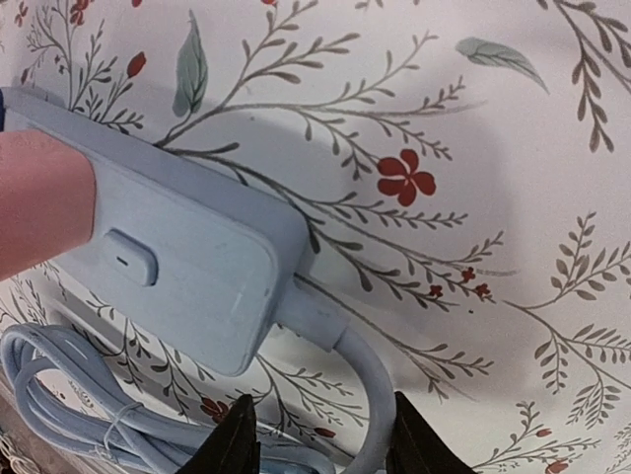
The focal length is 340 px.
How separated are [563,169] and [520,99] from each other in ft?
0.069

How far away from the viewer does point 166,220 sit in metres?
0.069

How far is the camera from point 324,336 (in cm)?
7.7

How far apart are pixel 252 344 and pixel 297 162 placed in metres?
0.047

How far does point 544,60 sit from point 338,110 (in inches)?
2.15

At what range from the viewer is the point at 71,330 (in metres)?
0.142

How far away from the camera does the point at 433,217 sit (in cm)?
8.2

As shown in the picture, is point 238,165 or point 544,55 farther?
point 238,165

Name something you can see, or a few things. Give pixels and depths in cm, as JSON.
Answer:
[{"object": "pink cube", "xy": [39, 207], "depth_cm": 5.8}, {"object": "grey-blue power strip", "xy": [187, 267], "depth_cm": 7.1}]

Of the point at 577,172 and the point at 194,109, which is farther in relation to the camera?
the point at 194,109

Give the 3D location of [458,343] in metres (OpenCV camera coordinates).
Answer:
(0.042, 0.032, 0.091)

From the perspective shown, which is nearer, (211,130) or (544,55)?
(544,55)

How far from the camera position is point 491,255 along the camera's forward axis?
81mm

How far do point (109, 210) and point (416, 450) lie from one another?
0.302 feet

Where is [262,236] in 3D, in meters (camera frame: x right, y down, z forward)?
(-0.011, 0.000, 0.066)

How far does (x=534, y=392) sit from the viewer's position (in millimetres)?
89

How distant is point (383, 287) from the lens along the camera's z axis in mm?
91

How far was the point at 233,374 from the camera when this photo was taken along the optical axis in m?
0.080
